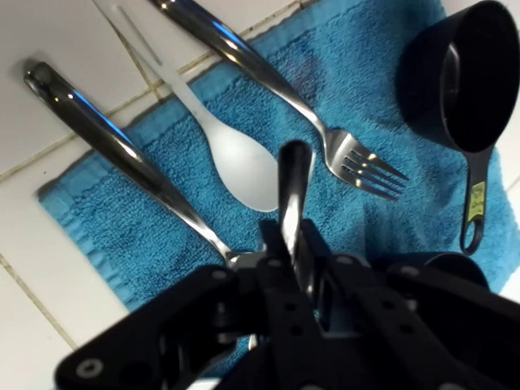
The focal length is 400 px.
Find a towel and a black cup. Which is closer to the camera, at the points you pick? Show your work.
Towel: at (335, 46), depth ≈ 25.8 cm
Black cup: at (460, 66), depth ≈ 29.4 cm
Compare the depths: 25.8 < 29.4
Answer: towel
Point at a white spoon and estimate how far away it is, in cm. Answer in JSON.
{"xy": [246, 164], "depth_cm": 23.0}
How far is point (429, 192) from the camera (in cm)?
29.7
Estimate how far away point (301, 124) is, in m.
0.250
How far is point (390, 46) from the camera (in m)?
0.271
